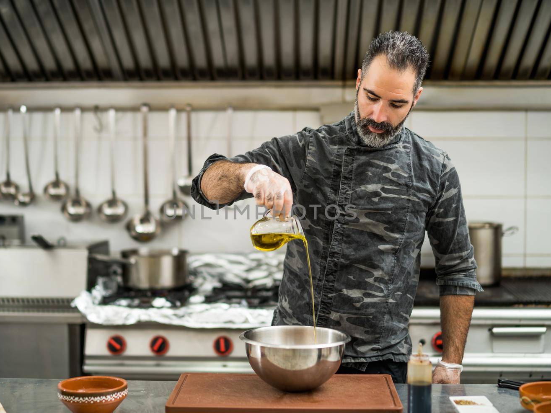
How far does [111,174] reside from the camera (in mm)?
3089

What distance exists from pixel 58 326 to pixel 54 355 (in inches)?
5.3

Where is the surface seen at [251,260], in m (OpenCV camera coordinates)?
(-0.13, 0.28, 3.09)

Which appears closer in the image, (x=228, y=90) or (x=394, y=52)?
(x=394, y=52)

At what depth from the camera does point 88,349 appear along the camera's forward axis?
248 cm

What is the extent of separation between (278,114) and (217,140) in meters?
0.35

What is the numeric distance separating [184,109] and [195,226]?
0.62 meters

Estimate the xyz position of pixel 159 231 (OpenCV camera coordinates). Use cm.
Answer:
(-62, 13, 315)

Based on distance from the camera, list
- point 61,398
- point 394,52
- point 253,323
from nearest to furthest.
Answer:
1. point 61,398
2. point 394,52
3. point 253,323

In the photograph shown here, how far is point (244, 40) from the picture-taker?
2918 mm

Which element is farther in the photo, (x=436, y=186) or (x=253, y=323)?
(x=253, y=323)

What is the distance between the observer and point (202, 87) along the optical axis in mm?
3061

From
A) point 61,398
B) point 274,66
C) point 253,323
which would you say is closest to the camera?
point 61,398

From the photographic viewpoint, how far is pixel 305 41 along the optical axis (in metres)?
2.91

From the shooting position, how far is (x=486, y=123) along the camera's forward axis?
315cm

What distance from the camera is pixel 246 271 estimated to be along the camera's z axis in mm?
3036

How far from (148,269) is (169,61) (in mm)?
1080

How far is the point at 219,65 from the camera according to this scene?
3033 millimetres

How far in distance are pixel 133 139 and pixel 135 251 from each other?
665 millimetres

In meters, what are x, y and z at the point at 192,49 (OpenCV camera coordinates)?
(-0.41, -0.79, 2.96)

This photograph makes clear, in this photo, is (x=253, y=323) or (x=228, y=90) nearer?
(x=253, y=323)

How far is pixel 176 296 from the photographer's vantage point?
263cm

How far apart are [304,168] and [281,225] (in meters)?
0.44
